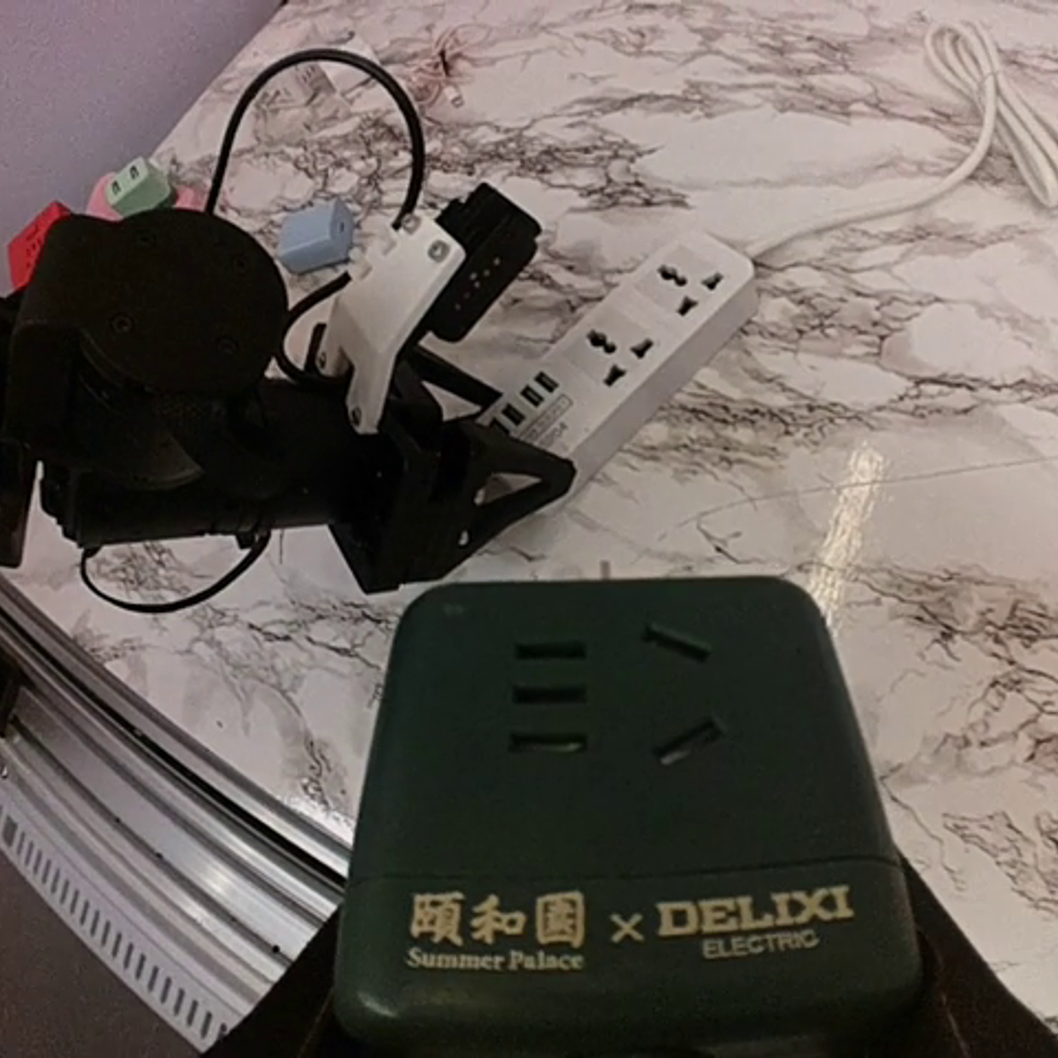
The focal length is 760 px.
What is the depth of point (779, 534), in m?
0.332
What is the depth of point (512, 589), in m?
0.093
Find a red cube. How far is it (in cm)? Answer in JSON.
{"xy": [27, 243], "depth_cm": 43.2}
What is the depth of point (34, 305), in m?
0.139
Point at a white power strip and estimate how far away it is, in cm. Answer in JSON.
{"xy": [657, 329], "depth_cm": 34.8}
